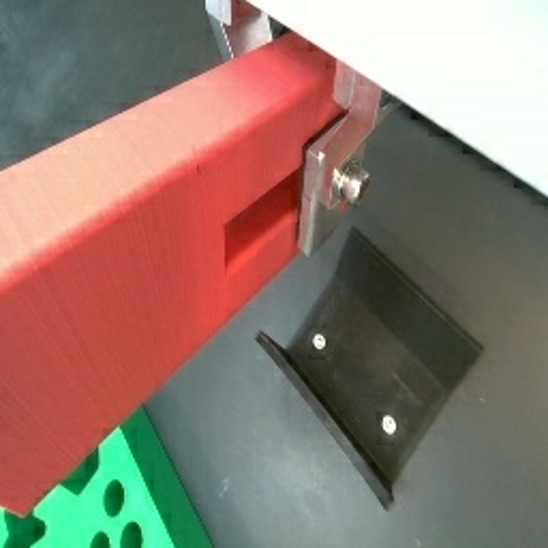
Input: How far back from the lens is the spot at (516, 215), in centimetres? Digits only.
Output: 28.2
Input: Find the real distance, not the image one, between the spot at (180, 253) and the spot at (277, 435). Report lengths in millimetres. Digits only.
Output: 236
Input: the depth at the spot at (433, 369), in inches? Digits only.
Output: 10.5
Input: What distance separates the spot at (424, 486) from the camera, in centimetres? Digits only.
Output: 25.8
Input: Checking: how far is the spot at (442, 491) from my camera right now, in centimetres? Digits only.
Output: 25.3
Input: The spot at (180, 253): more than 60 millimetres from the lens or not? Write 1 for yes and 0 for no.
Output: 1
